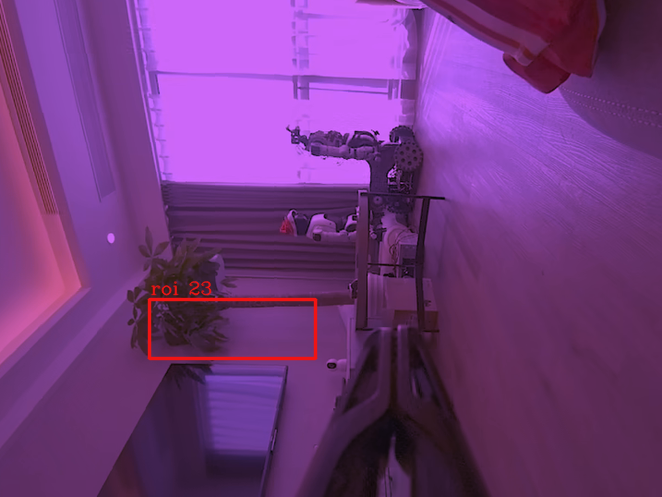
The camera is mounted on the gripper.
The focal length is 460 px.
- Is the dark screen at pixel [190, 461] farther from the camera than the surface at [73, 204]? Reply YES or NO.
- NO.
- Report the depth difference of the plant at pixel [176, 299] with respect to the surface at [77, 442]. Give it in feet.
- The plant at pixel [176, 299] is farther by 3.2 feet.
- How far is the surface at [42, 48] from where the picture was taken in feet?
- The camera is 11.5 feet from the surface at [42, 48].
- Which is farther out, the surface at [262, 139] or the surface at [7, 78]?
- The surface at [262, 139] is the more distant one.
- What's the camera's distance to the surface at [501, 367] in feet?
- Estimated at 4.9 feet.
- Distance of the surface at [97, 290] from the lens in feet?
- 13.6 feet, roughly.
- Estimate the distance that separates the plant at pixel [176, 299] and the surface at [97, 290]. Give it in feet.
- approx 2.5 feet
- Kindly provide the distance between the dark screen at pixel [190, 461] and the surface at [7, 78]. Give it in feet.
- That's roughly 9.1 feet.
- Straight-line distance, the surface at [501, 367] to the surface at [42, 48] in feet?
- Roughly 12.3 feet in a straight line.
